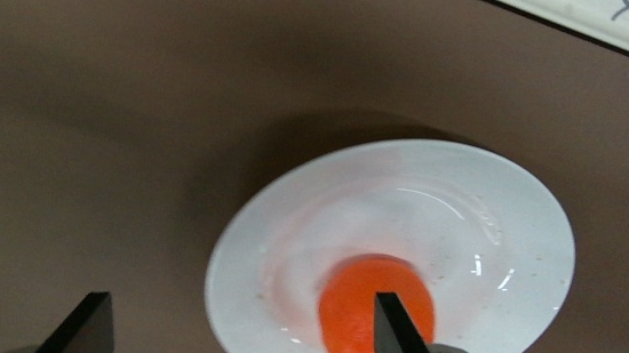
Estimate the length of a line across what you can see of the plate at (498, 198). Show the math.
True size ~ 22.8 cm
Edge pixels: (206, 311), (570, 225)
Size in the image = sqrt((570 - 206)**2 + (311 - 225)**2) = 374 px
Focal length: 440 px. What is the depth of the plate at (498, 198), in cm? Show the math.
Depth = focal length * true size / size in the image = 440 * 22.8 / 374 = 26.8 cm
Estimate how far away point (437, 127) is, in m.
0.261
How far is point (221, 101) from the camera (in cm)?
25.0
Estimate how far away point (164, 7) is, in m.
0.224
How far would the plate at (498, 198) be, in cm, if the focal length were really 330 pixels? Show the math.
Depth = focal length * true size / size in the image = 330 * 22.8 / 374 = 20.1 cm
